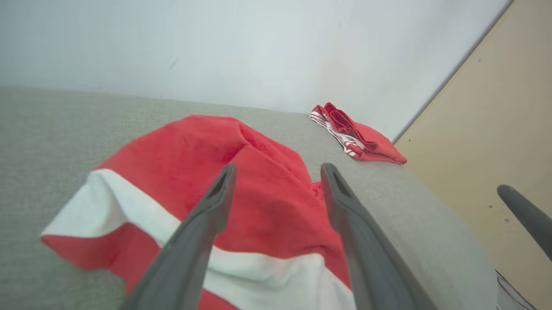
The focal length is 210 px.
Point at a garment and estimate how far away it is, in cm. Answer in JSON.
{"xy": [367, 145], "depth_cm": 41.9}
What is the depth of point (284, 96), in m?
0.628
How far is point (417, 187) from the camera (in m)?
0.439
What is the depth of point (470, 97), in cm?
83.6
